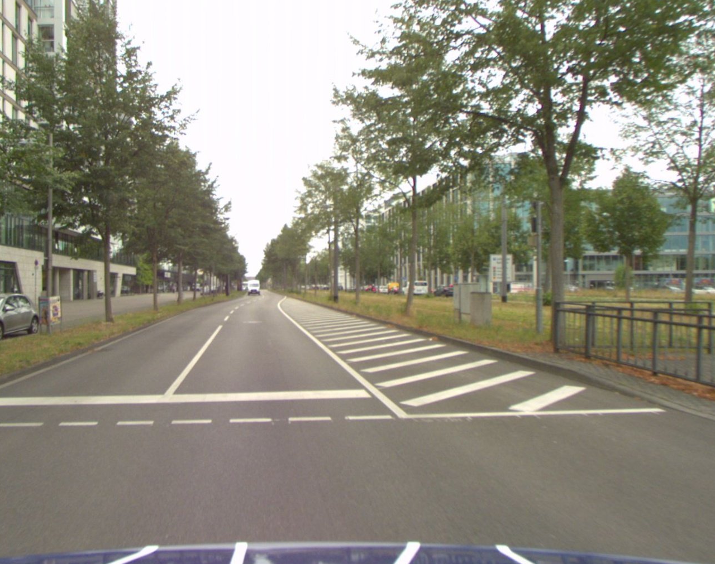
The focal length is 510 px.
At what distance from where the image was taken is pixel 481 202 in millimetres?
43154

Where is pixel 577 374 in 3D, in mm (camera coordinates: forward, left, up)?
(8622, -3141, -1408)

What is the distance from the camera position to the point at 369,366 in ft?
32.7

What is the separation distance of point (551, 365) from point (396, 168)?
5.14m

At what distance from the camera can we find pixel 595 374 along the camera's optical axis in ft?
28.7

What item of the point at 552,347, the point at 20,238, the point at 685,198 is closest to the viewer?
the point at 552,347

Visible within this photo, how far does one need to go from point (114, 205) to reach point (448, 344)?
12.0m

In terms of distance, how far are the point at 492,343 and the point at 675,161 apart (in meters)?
17.7

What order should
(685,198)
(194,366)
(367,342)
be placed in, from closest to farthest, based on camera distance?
(194,366) < (367,342) < (685,198)

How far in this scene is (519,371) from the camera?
9.58 metres

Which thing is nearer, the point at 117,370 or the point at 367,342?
the point at 117,370

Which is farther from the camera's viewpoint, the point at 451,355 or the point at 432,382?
the point at 451,355

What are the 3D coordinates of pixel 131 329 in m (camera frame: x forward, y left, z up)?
(16.91, 8.17, -1.72)

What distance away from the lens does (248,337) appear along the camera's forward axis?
15188 mm

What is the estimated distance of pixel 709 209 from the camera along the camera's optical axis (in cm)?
2307

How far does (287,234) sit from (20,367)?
50183 mm

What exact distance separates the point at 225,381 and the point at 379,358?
373 centimetres

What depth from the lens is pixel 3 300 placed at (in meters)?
13.8

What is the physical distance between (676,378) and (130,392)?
814 cm

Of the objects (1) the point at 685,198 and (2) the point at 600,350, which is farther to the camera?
(1) the point at 685,198

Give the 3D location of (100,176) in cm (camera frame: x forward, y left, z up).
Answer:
(1679, 932, 382)

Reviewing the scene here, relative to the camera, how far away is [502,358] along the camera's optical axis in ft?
34.8

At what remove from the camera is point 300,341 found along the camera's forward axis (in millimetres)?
14114
